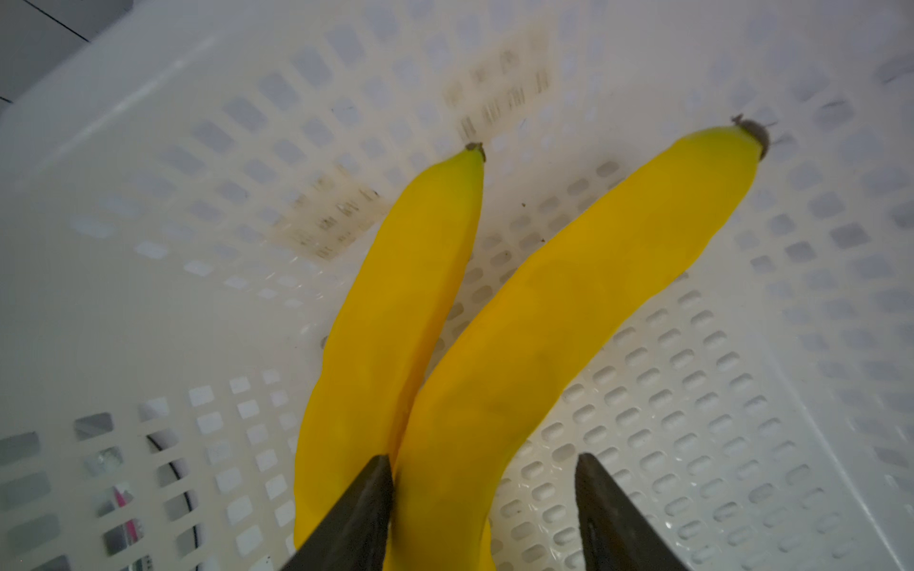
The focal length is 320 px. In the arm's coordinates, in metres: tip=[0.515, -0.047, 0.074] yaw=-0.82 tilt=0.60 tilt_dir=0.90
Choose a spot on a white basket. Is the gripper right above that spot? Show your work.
White basket: at (740, 407)
Spot straight below the gripper: (472, 467)
Offset right in the picture ≈ 0.107 m
Offset up in the picture ≈ 0.007 m
Picture right, in the arm's axes = (cos(yaw), sin(yaw)) = (cos(-0.82), sin(-0.82)) = (0.682, -0.731)
Picture up, in the arm's axes = (-sin(yaw), cos(yaw)) = (0.731, 0.682)
Move = offset right · picture right + offset up · picture up = 0.107 · (0.682, -0.731) + 0.007 · (0.731, 0.682) = (0.078, -0.073) m
Target = tip + move = (0.515, -0.047) + (0.078, -0.073) = (0.593, -0.120) m
Distance to move = √(0.078² + (-0.073)²) = 0.107 m
Lined up (within 0.02 m)? 0.107 ≥ 0.02, so no
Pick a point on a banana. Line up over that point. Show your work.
Banana: at (639, 236)
Spot straight below the gripper: (472, 467)
Offset right in the picture ≈ 0.047 m
Offset up in the picture ≈ 0.060 m
Picture right, in the arm's axes = (cos(yaw), sin(yaw)) = (cos(-0.82), sin(-0.82)) = (0.682, -0.731)
Picture up, in the arm's axes = (-sin(yaw), cos(yaw)) = (0.731, 0.682)
Move = offset right · picture right + offset up · picture up = 0.047 · (0.682, -0.731) + 0.060 · (0.731, 0.682) = (0.076, 0.007) m
Target = tip + move = (0.515, -0.047) + (0.076, 0.007) = (0.591, -0.040) m
Distance to move = √(0.076² + 0.007²) = 0.076 m
Lined up to begin with (within 0.02 m)? 0.076 ≥ 0.02, so no
